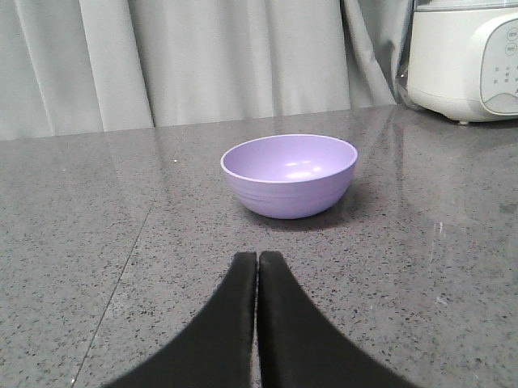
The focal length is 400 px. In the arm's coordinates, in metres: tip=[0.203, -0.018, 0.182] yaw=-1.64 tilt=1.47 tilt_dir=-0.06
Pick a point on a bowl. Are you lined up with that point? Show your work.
Bowl: pixel (290, 173)
Where the gripper would land, going straight down: below the picture
Offset right in the picture ≈ 0.036 m
Offset up in the picture ≈ 0.311 m
Picture right, in the arm's axes = (cos(yaw), sin(yaw)) = (cos(-1.64), sin(-1.64)) = (-0.069, -0.998)
Picture up, in the arm's axes = (-sin(yaw), cos(yaw)) = (0.998, -0.069)
Move = offset right × picture right + offset up × picture up = 0.036 × (-0.069, -0.998) + 0.311 × (0.998, -0.069) = (0.308, -0.057) m
New position = tip + move = (0.203, -0.018) + (0.308, -0.057) = (0.511, -0.075) m
Distance to move = √(0.308² + (-0.057)²) = 0.313 m
Lined up (within 0.02 m)? 0.313 ≥ 0.02, so no
